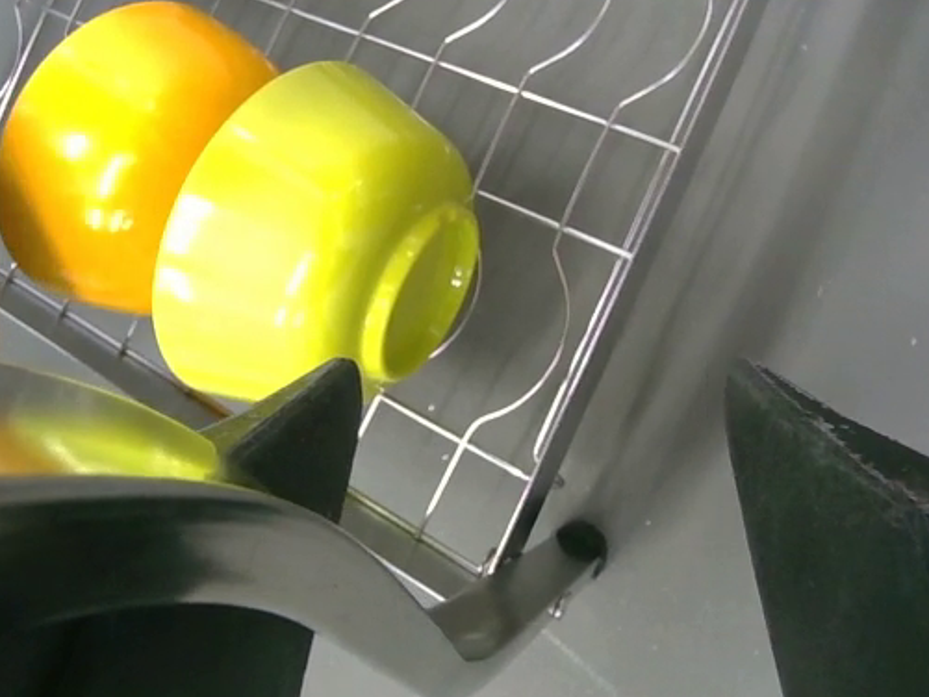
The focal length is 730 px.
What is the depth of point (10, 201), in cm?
20.7
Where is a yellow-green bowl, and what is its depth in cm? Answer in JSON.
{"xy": [319, 241], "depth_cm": 18.1}
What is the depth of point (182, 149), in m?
0.212
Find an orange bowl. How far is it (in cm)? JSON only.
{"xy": [108, 128], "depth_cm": 20.5}
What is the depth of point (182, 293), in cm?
18.2
